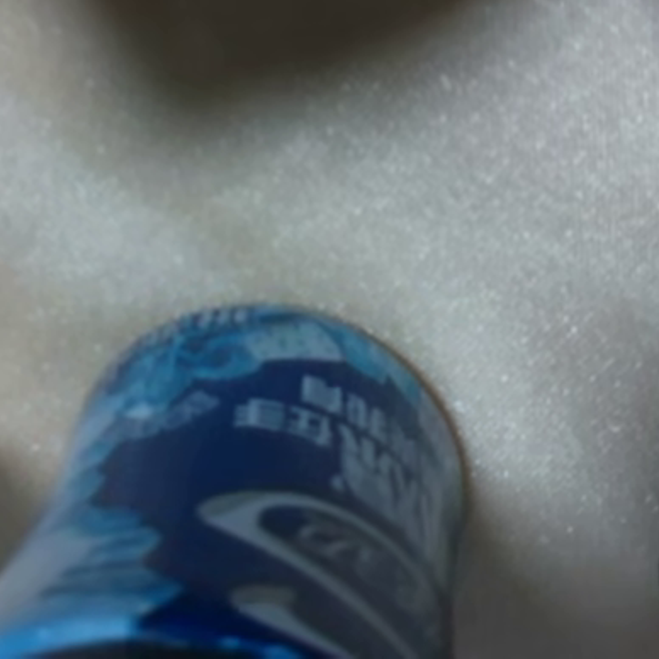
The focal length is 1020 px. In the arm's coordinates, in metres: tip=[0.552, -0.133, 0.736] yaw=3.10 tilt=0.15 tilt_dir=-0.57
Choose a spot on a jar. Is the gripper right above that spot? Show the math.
Jar: pixel (272, 525)
Where the gripper would land: (281, 469)
Offset right in the image ≈ 0.002 m
Offset up in the image ≈ 0.018 m, after correcting for the viewing angle (in raw pixels, the point is below the landing spot)
Image right, in the arm's axes = (cos(yaw), sin(yaw)) = (cos(3.10), sin(3.10)) = (-0.999, 0.042)
Image up, in the arm's axes = (-sin(yaw), cos(yaw)) = (-0.042, -0.999)
Move = offset right * image right + offset up * image up = 0.002 * (-0.999, 0.042) + 0.018 * (-0.042, -0.999) = (-0.003, -0.018) m
Target = tip + move = (0.552, -0.133) + (-0.003, -0.018) = (0.549, -0.151) m
Distance to move = sqrt((-0.003)^2 + (-0.018)^2) = 0.018 m
Lined up (within 0.02 m)? 0.018 < 0.02, so yes
